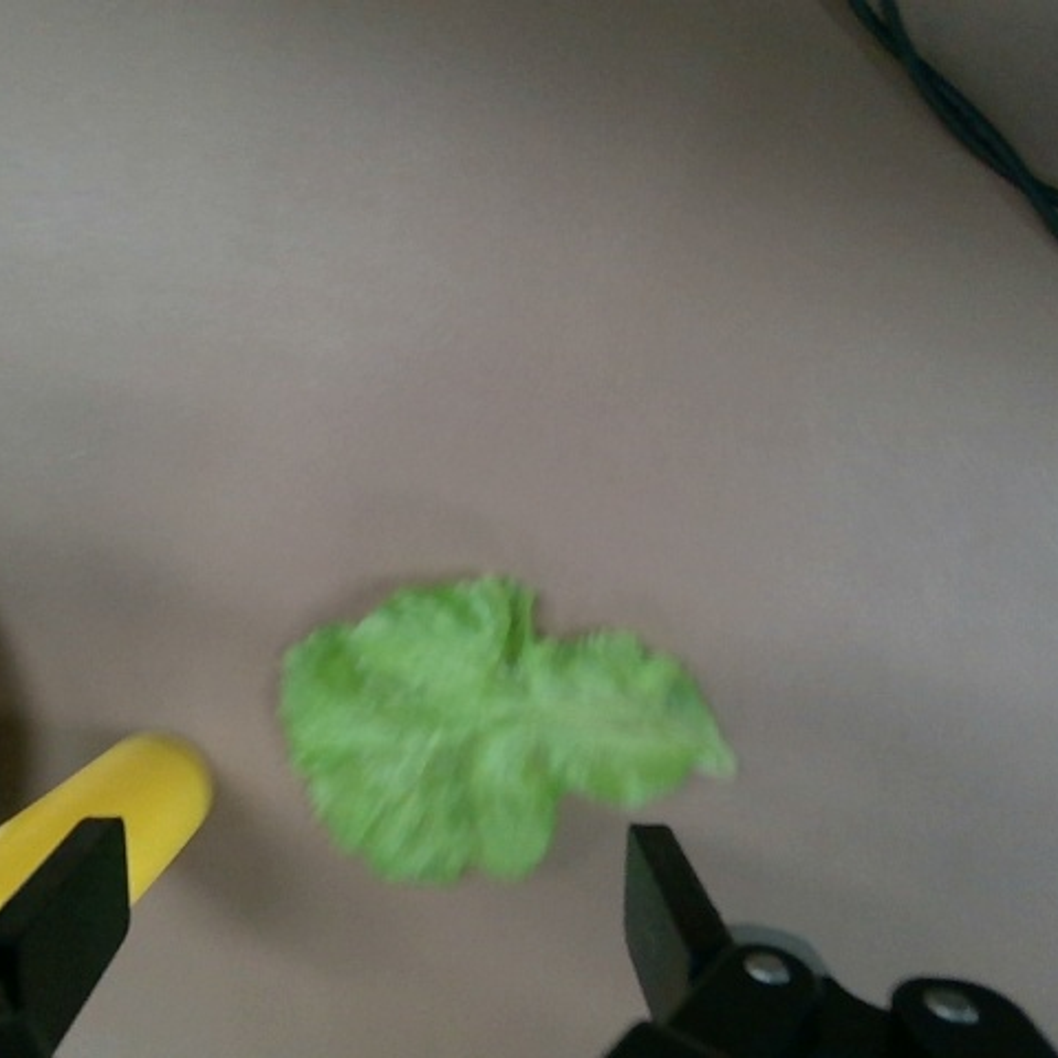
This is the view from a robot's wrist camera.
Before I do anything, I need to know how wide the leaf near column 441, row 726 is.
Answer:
5.6 inches
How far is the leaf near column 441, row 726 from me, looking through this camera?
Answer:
12.8 inches
